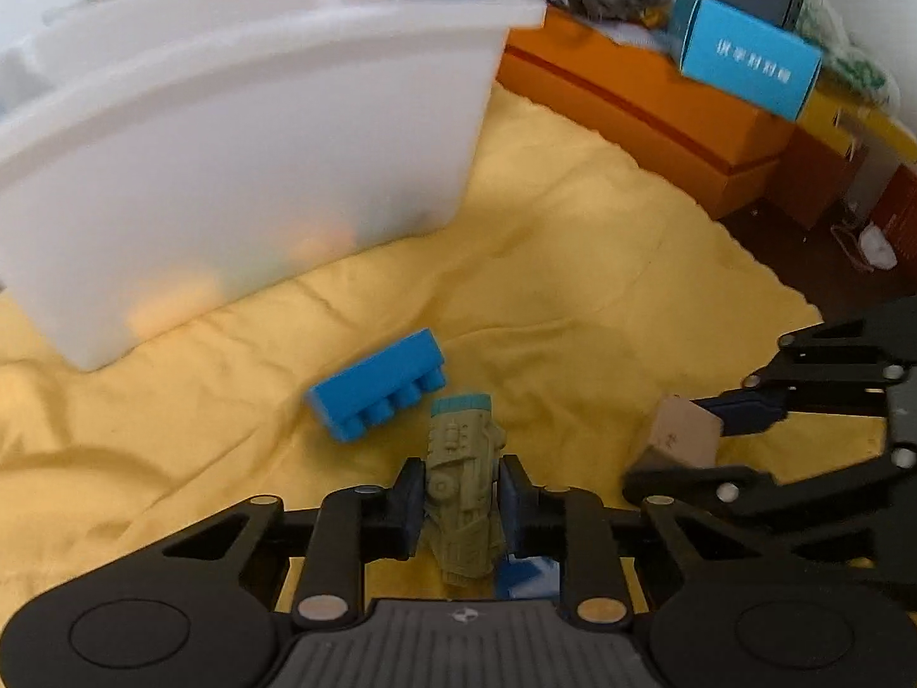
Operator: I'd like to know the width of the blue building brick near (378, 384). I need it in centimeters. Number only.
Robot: 2
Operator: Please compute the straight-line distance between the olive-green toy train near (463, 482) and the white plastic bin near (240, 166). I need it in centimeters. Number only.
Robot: 14
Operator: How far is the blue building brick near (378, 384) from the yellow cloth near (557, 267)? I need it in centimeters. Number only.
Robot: 13
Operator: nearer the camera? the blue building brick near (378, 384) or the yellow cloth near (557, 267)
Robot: blue building brick
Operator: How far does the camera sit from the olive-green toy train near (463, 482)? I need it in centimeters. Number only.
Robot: 14
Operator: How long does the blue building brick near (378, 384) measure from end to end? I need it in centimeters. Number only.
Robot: 5
